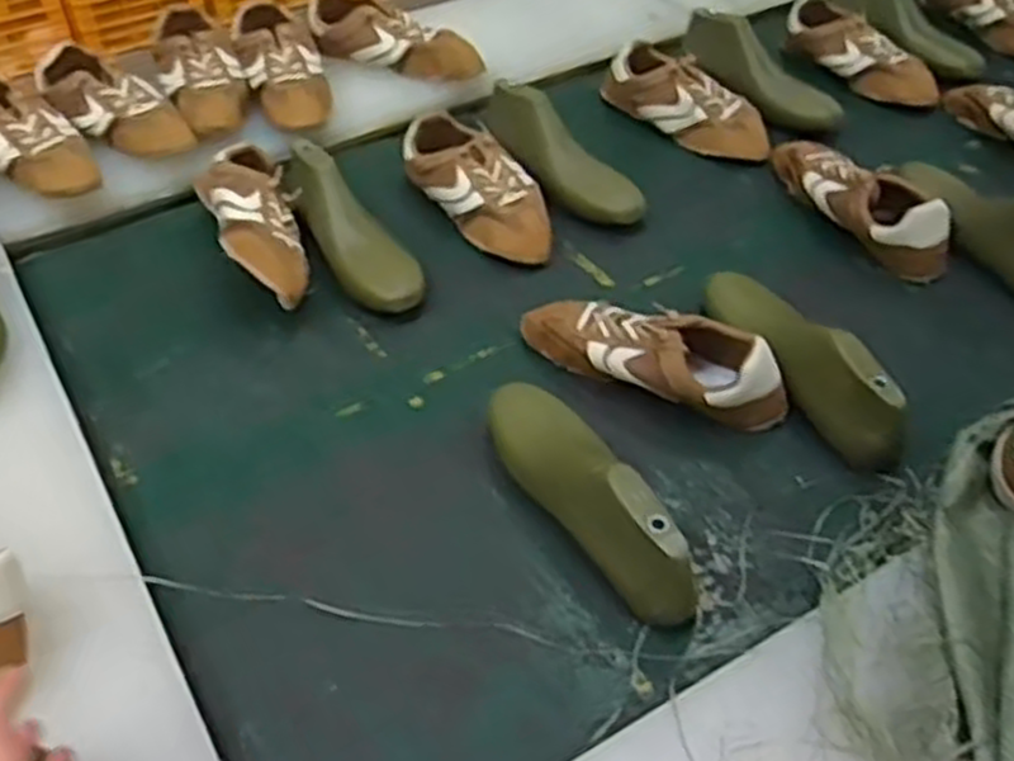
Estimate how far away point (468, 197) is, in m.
1.105
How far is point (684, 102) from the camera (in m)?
1.267
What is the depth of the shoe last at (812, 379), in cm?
94.3
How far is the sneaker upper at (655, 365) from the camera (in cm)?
94.2
